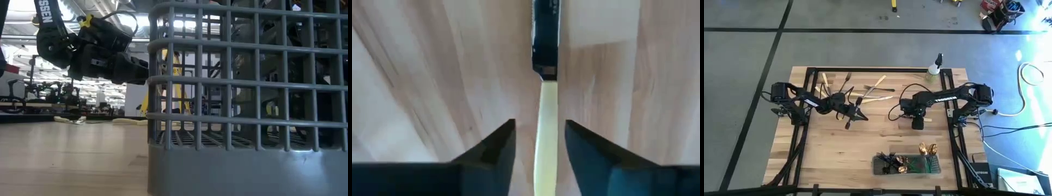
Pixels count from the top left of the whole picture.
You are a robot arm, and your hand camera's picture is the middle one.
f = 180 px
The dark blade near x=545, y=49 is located 46 mm from the end effector's fingertips.
